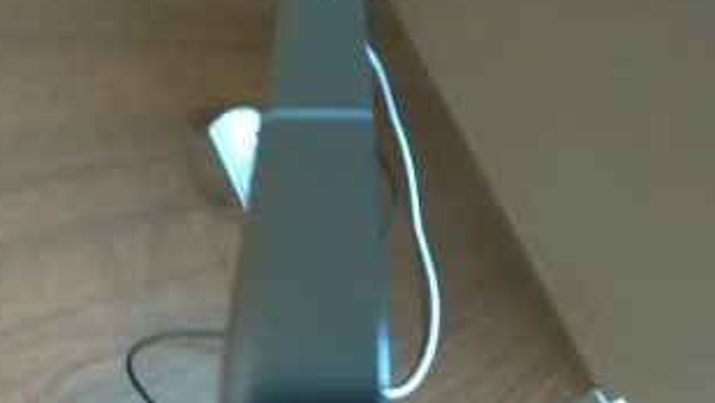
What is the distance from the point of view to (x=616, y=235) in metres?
0.932

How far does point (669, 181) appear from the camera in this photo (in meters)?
0.883

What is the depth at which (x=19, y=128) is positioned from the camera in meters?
0.567

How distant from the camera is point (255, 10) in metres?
0.830

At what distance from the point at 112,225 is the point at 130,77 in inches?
5.98

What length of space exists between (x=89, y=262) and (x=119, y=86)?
0.173 m

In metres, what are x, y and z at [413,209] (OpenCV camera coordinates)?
(0.063, 0.009, 0.874)

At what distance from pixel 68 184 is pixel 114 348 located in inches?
5.28

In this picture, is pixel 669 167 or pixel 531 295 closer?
pixel 669 167

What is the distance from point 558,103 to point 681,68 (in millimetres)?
147

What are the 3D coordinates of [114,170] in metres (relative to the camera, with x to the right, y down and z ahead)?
(-0.201, -0.026, 0.610)

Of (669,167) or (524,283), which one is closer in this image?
(669,167)

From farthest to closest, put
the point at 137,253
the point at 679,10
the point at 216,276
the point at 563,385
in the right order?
1. the point at 563,385
2. the point at 679,10
3. the point at 216,276
4. the point at 137,253

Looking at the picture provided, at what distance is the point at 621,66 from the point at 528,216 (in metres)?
0.224

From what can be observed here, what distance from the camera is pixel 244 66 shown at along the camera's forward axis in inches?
30.62

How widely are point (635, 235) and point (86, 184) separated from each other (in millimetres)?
643

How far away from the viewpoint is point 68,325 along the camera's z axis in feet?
1.730

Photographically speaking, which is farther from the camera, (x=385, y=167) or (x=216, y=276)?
(x=385, y=167)

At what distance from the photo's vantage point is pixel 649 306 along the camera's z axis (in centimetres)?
92.6

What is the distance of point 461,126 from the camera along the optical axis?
3.369 feet

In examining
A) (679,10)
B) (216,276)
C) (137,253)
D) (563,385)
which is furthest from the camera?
(563,385)

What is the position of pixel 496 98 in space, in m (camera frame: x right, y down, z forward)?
(0.180, -0.135, 0.991)

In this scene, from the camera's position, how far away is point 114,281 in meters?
0.568
